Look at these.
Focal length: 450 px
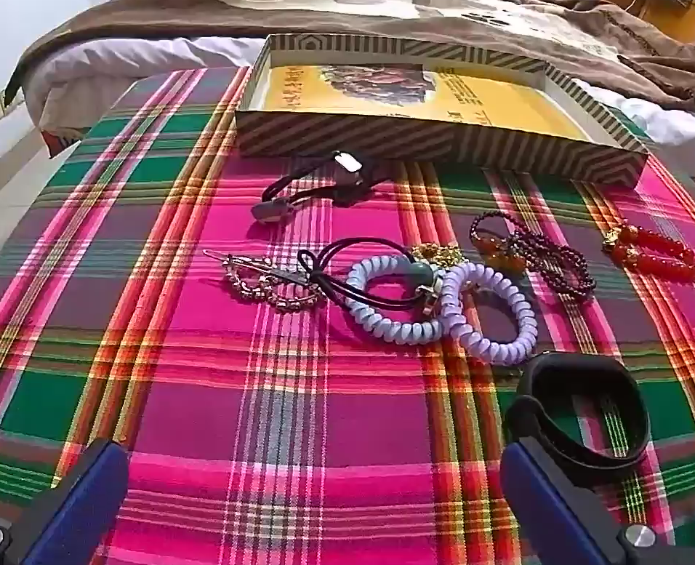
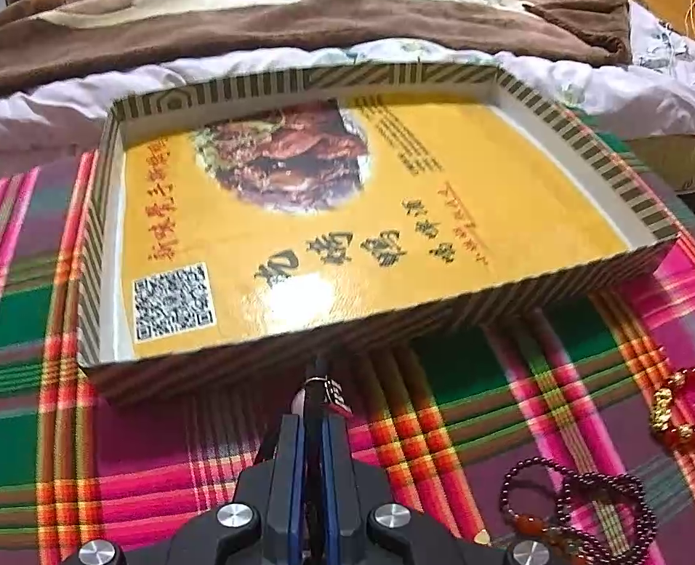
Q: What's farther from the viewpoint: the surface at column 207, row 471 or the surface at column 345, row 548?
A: surface at column 207, row 471
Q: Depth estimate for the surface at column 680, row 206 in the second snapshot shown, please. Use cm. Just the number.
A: 31.1
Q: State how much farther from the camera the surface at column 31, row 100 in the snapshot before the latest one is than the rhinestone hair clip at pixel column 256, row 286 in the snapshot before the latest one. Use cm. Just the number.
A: 46.6
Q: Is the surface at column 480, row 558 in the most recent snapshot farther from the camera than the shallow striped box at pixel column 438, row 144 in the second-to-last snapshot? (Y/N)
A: N
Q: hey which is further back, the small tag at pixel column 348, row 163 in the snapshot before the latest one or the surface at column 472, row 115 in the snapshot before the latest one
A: surface at column 472, row 115 in the snapshot before the latest one
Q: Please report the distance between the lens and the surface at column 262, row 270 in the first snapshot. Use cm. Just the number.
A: 21.3
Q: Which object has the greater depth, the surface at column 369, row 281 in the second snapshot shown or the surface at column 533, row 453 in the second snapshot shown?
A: surface at column 369, row 281 in the second snapshot shown
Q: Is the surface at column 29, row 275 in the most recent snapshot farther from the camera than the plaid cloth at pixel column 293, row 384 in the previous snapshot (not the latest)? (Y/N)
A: Y
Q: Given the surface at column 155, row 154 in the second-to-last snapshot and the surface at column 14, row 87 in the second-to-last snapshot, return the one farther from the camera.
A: surface at column 14, row 87 in the second-to-last snapshot
